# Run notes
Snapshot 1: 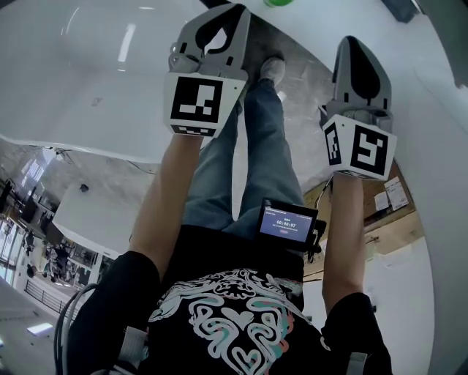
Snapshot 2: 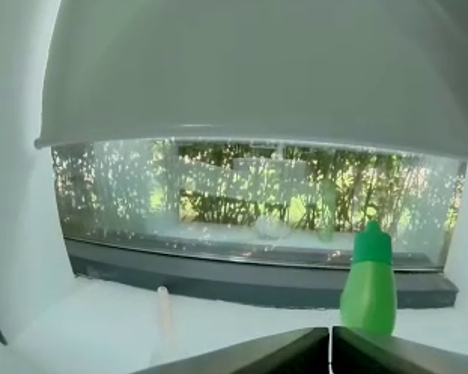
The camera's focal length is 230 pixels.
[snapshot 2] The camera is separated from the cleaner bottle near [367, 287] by 13 cm.
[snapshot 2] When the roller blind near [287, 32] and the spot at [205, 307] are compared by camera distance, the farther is the spot at [205, 307].
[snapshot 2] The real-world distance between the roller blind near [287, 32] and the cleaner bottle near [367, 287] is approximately 28 cm.
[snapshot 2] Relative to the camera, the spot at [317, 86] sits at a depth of 24 cm.
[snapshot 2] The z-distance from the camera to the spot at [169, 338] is 37 cm.
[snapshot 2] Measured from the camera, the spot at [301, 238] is 50 cm away.
